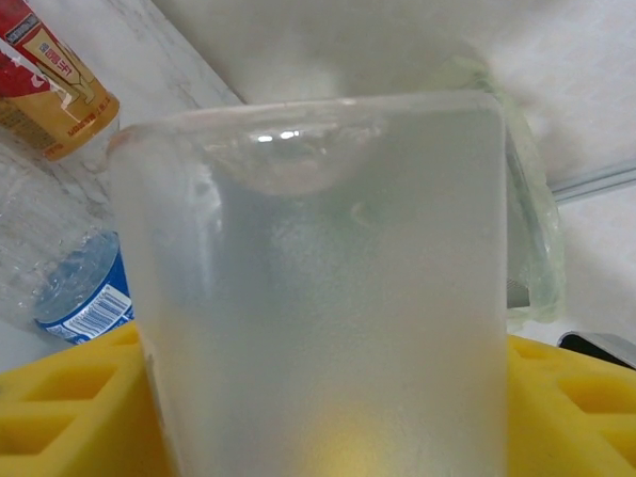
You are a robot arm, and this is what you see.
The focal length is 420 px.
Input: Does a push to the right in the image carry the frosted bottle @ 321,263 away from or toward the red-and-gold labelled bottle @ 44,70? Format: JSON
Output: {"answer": "away from"}
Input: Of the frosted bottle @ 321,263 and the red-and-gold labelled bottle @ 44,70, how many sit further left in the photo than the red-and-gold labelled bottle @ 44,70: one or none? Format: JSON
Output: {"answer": "none"}
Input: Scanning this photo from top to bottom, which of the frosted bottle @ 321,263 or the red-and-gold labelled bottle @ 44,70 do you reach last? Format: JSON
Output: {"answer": "the frosted bottle"}
